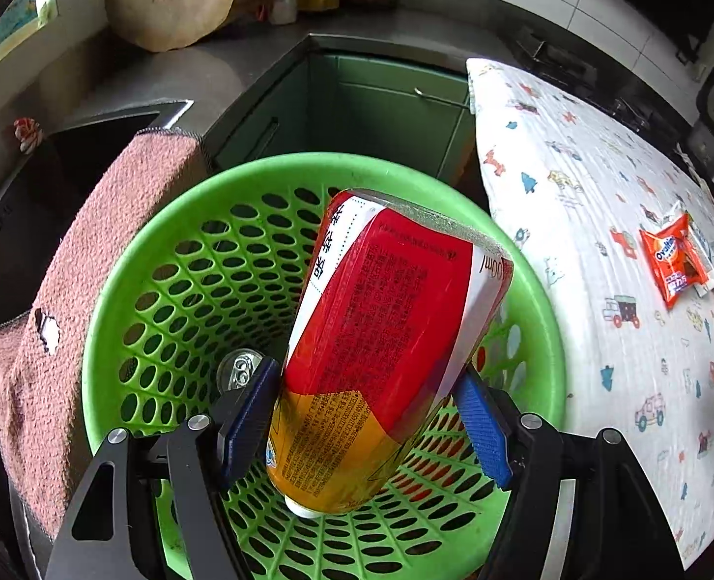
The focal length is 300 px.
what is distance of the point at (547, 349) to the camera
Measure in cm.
I'd estimate 13.9 cm.
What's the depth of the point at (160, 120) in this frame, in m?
Its depth is about 0.247 m.
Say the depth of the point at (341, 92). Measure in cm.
That's 51.1 cm.
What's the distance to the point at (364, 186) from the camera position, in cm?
Somewhere near 19.4 cm.
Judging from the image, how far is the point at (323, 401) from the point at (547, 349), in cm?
approx 12.2 cm
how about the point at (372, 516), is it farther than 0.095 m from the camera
yep
